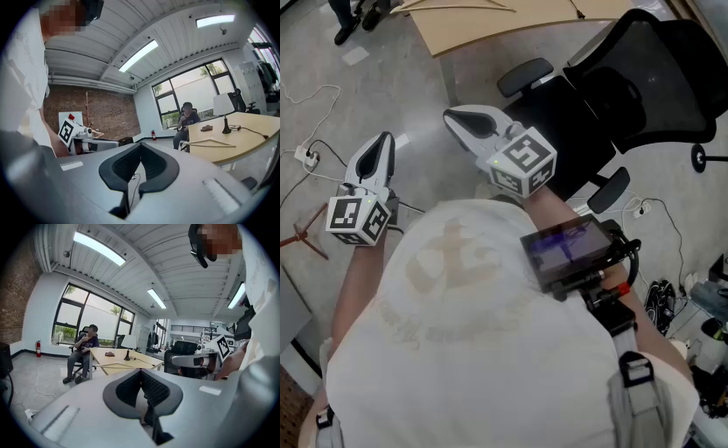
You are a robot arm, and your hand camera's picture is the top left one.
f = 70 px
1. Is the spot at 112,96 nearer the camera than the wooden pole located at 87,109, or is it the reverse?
The wooden pole located at 87,109.
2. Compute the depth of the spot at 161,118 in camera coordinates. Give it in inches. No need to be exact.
120 inches.
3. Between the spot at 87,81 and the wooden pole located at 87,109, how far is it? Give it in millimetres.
1427 millimetres.
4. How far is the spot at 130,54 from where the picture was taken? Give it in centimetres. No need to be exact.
154 centimetres.
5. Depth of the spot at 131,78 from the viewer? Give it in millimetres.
2142 millimetres.
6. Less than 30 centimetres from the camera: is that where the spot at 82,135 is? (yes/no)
Yes.
